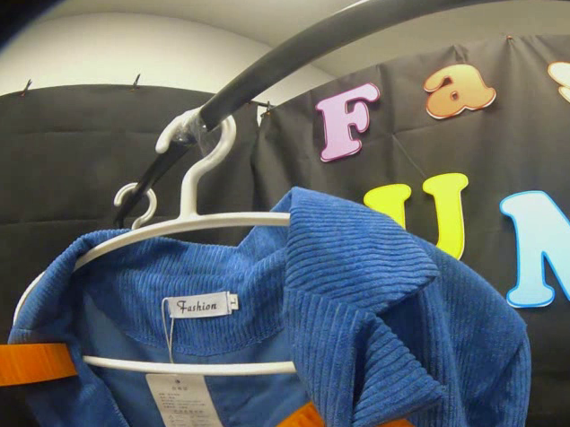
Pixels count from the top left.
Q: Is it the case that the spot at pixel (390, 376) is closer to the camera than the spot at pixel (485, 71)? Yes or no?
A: Yes.
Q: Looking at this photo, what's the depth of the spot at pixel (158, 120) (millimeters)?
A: It's about 1156 mm away.
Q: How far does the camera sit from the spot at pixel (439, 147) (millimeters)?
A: The camera is 755 mm from the spot at pixel (439, 147).
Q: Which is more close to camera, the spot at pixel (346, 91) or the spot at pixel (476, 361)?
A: Pretty sure it's the spot at pixel (476, 361).
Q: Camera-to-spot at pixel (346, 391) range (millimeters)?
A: 88 mm or so.
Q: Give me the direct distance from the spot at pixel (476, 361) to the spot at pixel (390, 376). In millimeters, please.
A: That's roughly 97 mm.
